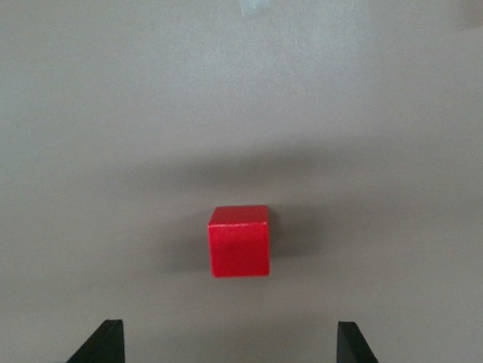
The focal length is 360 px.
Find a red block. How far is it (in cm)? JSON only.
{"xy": [238, 228], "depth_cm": 29.2}
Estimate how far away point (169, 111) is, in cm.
31.8
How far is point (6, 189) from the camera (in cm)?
33.6
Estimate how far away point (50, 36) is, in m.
0.303
